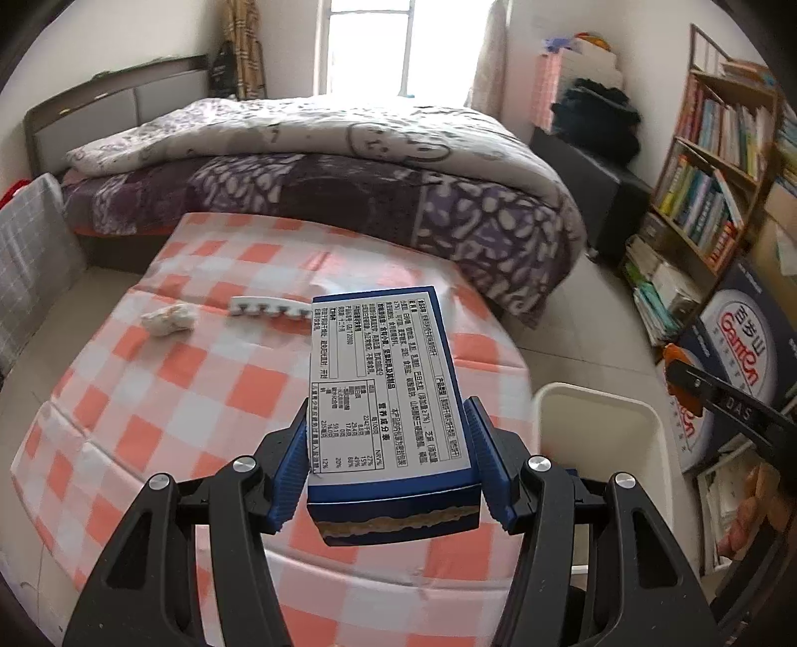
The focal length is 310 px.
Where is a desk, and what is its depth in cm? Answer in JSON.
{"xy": [165, 398], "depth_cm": 27.5}
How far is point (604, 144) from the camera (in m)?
1.138
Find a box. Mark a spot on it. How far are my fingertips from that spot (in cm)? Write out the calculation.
Where the fingertips would meet: pixel (392, 410), depth ≈ 13.1 cm
Box: pixel (386, 392), depth ≈ 11.1 cm
Forward = object depth − fingertip depth = 11.1 − 13.1 = -2.0 cm
Right of the fingertips ≈ -0.2 cm
Down from the fingertips ≈ -1.2 cm
Straight-line distance = √(forward² + right² + down²) = √((-2.0)² + (-0.2)² + (-1.2)²) = 2.3 cm
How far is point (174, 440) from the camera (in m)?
0.245
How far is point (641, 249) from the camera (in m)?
0.847
